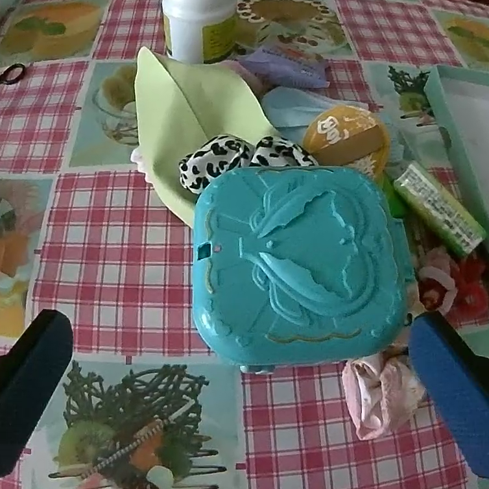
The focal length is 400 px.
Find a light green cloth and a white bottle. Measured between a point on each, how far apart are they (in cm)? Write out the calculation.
Light green cloth: at (189, 112), depth ≈ 23.7 cm
White bottle: at (197, 3), depth ≈ 25.9 cm
Difference across the image ≈ 8.7 cm
Depth difference = 25.9 - 23.7 = 2.2 cm
Straight-line distance = √(difference across the image² + depth difference²) = √(8.7² + 2.2²) = 9.0 cm
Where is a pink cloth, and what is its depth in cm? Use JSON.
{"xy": [376, 386], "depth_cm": 17.3}
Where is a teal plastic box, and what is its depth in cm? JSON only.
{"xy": [295, 266], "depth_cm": 13.6}
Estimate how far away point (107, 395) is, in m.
0.19
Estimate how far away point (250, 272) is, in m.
0.14
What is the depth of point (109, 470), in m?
0.16
